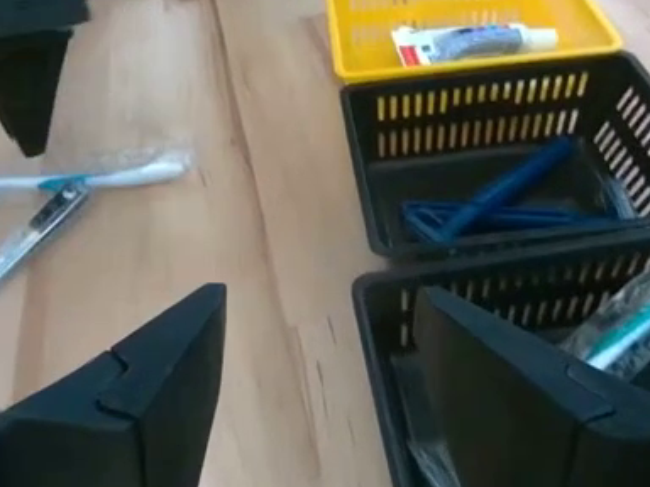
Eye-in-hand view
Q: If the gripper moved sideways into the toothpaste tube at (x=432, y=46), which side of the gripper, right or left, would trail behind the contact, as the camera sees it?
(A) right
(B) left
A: B
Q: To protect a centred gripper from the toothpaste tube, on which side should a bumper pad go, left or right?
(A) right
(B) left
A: A
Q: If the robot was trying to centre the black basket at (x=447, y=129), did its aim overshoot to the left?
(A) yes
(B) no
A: A
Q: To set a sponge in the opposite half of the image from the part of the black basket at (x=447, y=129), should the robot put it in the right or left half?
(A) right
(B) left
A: B
